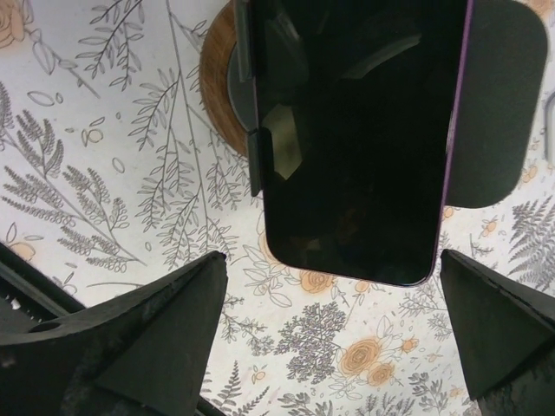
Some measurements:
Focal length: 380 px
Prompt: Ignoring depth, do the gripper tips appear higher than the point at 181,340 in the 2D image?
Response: Yes.

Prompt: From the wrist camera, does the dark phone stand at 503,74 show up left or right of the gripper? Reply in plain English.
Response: Relative to my fingers, the dark phone stand at 503,74 is on my right.

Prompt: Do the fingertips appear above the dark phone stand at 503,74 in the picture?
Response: No.

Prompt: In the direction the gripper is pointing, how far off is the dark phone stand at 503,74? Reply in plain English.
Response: The along-axis distance from the fingertips to the dark phone stand at 503,74 works out to 0.026 m.

